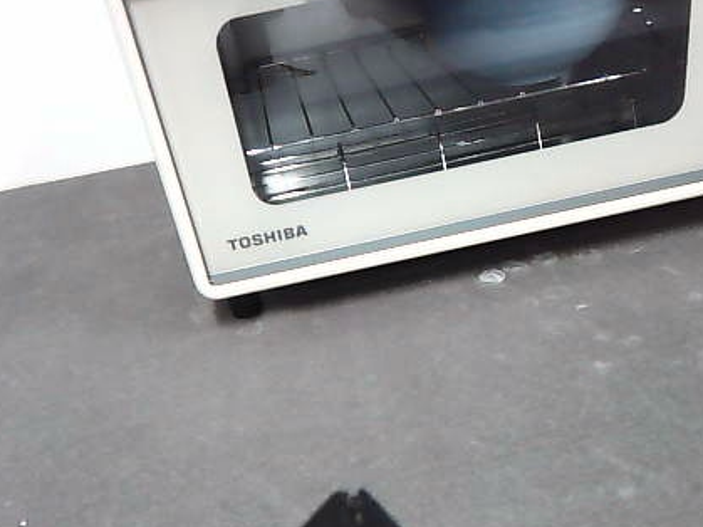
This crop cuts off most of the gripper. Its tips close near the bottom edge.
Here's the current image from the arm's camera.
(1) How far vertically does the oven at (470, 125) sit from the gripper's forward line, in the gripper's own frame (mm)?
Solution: Around 49 mm up, I think.
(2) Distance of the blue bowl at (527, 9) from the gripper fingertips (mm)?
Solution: I'd put it at 306 mm.
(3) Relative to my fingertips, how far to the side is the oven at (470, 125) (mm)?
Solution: Should be 60 mm to the right.
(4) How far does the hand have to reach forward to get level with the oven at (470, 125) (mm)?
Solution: Close to 283 mm.
